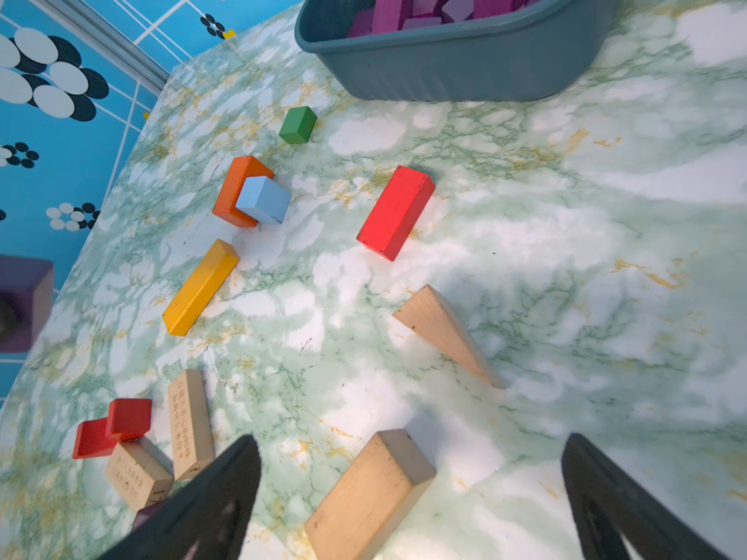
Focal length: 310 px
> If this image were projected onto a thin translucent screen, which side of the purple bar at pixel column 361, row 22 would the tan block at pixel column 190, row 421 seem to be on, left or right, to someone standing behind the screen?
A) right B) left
A
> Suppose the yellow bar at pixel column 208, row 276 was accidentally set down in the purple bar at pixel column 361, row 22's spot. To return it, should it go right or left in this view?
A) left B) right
A
